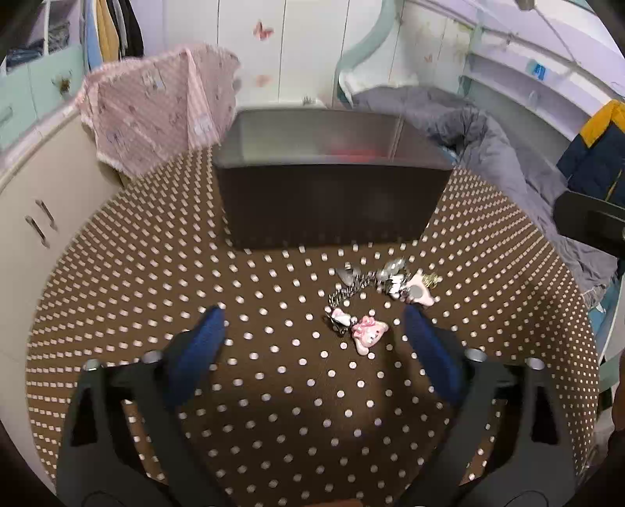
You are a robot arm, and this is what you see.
How far off is the pink bow charm located at (367, 332) from whoever took this picture (cm)? A rough figure will do. Answer in JSON. -> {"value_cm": 12}
Can you tell how far the dark open box located at (332, 203) is from the camera (cm)? A rough figure will do. Answer in JSON. -> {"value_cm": 14}
Measure how much further back the spot at (189, 280) is relative to the spot at (359, 443). I need it in cm. A rough figure will do. Answer in JSON. -> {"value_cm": 6}
How far away from the viewer does the spot at (270, 438) sit (cm)? A rough figure will do. Answer in JSON. -> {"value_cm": 8}
How far is the pink bow charm located at (367, 332) from the spot at (299, 262) (cm)? A rough figure will do. Answer in JSON. -> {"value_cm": 6}
Which sits closer to the camera, the spot at (299, 262) or the spot at (351, 364), in this frame? Answer in JSON. -> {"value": "spot at (351, 364)"}
Quick sanity check: the spot at (358, 88) more than 57 centimetres out from the camera? Answer in JSON. -> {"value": true}
